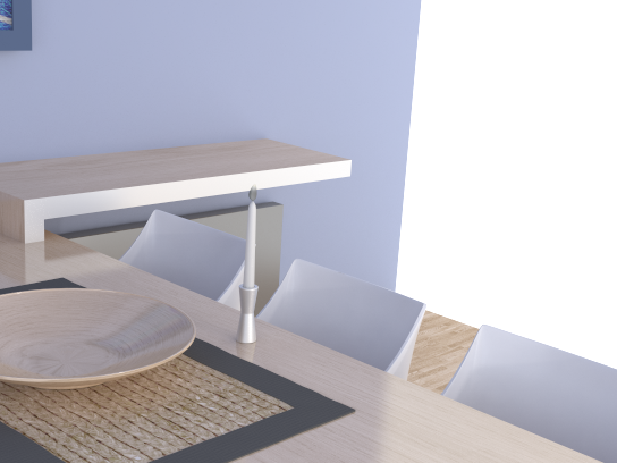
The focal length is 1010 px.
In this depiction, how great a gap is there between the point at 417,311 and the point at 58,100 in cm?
158

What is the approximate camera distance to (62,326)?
2.13m

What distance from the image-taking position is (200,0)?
3619 mm

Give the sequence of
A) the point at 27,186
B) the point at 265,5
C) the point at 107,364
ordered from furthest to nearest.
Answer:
the point at 265,5, the point at 27,186, the point at 107,364

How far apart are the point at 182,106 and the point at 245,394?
193cm

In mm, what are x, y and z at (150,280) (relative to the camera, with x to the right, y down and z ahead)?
(-397, 125, 2569)

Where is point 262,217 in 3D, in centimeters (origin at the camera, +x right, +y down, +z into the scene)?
(-18, -5, 396)

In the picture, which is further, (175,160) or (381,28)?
(381,28)

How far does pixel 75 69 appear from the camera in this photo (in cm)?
333

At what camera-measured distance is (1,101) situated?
318 centimetres

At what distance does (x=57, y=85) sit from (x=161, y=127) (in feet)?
1.45

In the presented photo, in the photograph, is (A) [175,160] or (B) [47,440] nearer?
(B) [47,440]

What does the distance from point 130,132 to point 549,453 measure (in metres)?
2.19

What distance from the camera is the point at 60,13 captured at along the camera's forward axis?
3253 mm

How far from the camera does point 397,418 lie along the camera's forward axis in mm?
1862

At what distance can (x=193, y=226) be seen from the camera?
2.93 m

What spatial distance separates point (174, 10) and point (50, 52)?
1.63 ft

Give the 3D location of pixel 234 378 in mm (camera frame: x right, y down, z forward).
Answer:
(-146, 290, 1997)

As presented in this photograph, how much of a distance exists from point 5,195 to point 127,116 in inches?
29.7

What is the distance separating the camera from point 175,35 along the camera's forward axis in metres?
3.58

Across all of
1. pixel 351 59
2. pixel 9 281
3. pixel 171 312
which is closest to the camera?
pixel 171 312

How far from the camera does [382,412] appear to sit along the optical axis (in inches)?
74.2
